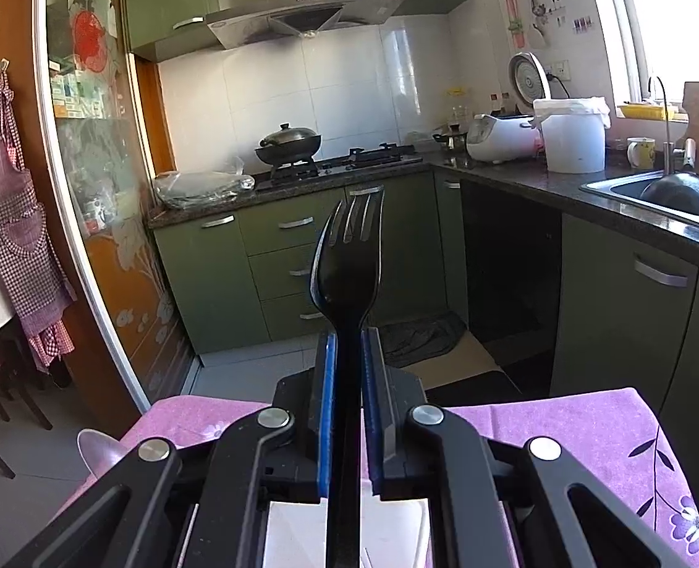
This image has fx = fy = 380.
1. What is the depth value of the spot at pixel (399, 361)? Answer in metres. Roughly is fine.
about 1.66 metres
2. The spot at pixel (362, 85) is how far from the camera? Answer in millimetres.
about 1911 millimetres
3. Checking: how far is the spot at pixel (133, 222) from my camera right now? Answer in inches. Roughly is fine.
about 55 inches
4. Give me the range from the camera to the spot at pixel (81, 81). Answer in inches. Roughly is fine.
about 40 inches
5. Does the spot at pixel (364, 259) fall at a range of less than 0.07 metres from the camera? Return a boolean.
false
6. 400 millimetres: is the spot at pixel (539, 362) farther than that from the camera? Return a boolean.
true
